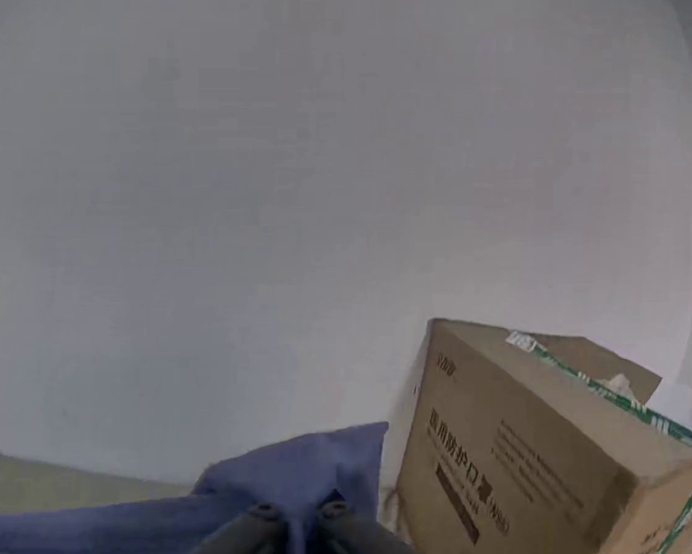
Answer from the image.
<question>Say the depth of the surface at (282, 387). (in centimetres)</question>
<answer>77.6 cm</answer>
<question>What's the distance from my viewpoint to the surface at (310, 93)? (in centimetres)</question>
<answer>70.3 cm</answer>
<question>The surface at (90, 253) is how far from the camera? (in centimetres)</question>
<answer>65.2 cm</answer>
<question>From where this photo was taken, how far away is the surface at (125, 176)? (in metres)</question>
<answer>0.650 m</answer>
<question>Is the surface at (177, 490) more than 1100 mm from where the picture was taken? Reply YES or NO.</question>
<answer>NO</answer>
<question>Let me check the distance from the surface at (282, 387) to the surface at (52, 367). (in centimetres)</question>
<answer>61.4 cm</answer>
